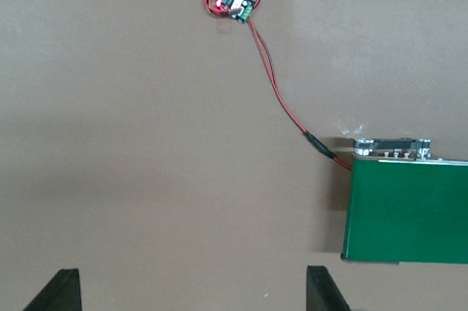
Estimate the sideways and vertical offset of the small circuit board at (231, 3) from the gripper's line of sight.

3 cm right, 21 cm up

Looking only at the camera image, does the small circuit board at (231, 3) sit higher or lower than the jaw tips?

higher

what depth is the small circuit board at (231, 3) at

54 cm

